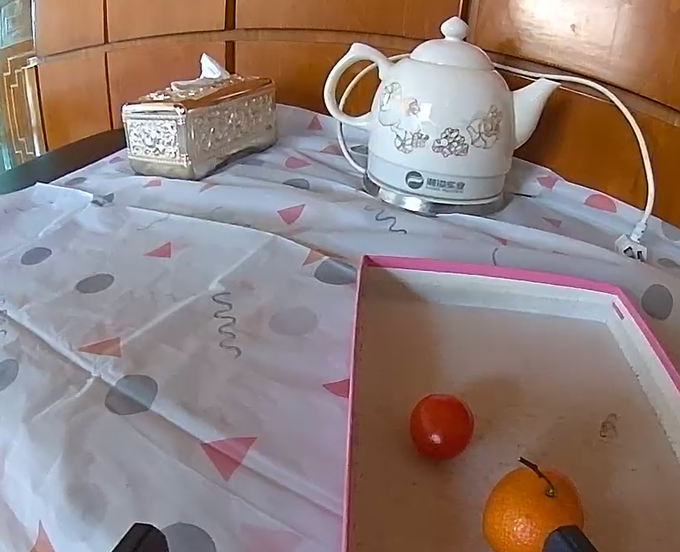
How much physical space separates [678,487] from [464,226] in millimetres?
289

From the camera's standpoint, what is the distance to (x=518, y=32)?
1.623 ft

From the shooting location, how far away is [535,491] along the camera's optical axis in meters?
0.153

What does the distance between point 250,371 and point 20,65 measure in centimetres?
233.0

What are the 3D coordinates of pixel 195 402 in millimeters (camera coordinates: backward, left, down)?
(-232, 74, 62)

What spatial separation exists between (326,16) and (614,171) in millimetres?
426

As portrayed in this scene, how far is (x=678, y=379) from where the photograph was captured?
0.737 feet

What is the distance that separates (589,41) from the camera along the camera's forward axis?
1.481 ft

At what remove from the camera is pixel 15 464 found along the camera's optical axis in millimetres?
195

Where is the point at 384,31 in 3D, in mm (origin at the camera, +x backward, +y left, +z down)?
(-587, -54, -330)

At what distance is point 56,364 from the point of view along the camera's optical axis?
25.3 cm

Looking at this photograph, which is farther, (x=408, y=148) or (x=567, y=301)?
(x=408, y=148)

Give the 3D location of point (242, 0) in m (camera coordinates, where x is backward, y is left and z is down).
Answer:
(-0.673, 0.152, -0.449)

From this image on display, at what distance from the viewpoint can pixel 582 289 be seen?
12.07 inches

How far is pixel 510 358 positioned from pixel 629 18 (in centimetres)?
43.2

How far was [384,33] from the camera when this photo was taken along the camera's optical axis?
1.927 feet

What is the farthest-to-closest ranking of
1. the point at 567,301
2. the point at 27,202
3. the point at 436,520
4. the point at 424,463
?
the point at 27,202
the point at 567,301
the point at 424,463
the point at 436,520

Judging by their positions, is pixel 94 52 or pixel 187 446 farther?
pixel 94 52

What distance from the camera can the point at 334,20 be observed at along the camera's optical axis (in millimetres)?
615

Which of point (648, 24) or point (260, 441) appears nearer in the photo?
point (260, 441)

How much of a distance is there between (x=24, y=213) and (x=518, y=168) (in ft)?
1.865

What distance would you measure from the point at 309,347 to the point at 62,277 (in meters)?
0.221

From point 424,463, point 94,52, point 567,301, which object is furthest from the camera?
point 94,52
